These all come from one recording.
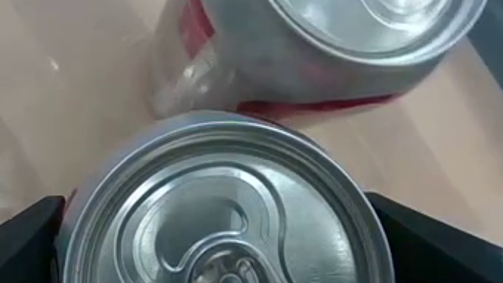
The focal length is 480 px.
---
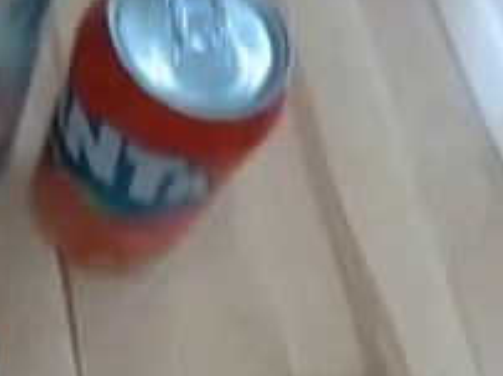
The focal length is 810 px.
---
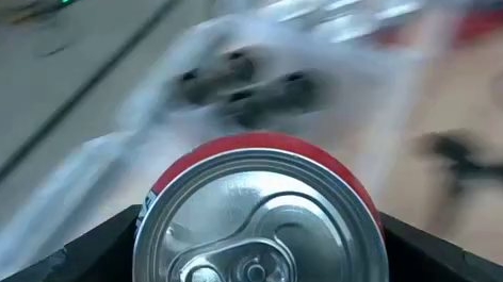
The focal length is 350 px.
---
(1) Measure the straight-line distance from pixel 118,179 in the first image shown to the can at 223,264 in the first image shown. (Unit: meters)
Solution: 0.022 m
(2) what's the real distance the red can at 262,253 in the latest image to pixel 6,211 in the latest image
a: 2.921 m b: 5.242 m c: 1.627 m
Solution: c
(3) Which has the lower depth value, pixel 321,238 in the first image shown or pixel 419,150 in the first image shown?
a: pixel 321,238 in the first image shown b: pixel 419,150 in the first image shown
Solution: a
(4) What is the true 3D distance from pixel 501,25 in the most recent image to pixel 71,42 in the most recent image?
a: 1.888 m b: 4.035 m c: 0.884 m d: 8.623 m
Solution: a
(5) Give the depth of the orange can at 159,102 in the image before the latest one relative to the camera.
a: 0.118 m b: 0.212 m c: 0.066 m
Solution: b
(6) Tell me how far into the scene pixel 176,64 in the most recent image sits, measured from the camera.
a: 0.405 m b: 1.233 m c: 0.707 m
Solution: a
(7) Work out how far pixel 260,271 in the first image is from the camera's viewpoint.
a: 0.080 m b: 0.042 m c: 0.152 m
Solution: a
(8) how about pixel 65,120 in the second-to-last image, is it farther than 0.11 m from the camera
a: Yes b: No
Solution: a
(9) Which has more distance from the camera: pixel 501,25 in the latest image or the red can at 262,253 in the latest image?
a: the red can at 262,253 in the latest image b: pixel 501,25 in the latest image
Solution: b
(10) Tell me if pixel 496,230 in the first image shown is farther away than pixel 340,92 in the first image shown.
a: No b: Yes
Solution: b
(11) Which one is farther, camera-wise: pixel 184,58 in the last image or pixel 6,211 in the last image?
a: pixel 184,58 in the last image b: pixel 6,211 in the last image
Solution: b
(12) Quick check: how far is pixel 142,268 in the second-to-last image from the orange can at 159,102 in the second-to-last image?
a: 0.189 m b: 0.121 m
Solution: b
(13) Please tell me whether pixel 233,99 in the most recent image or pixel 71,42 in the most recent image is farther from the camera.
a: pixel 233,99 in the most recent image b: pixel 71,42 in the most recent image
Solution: b
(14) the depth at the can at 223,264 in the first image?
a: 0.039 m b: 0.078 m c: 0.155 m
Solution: b
